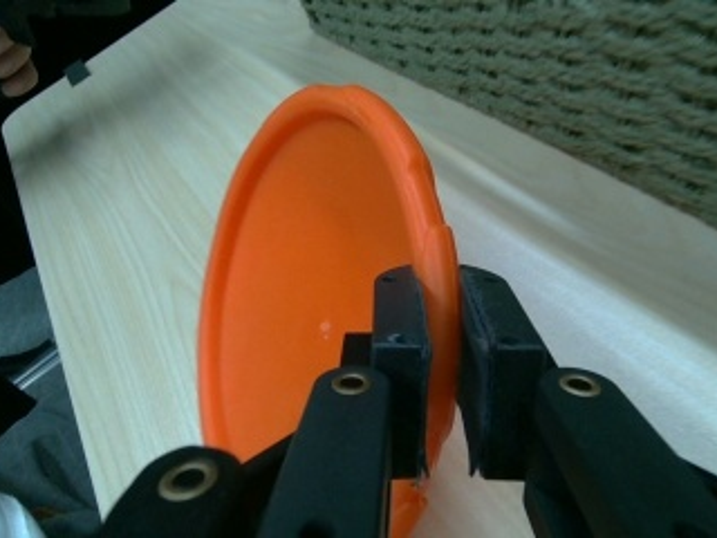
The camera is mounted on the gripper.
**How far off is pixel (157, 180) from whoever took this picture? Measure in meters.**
Approx. 0.333 m.

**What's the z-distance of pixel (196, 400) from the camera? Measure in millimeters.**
Approx. 217 mm.

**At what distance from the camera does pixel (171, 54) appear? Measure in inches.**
Approx. 17.6 in.

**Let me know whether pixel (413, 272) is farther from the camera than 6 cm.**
Yep.

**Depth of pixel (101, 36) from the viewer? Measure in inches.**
Approx. 21.5 in.

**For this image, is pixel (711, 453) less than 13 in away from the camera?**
Yep.

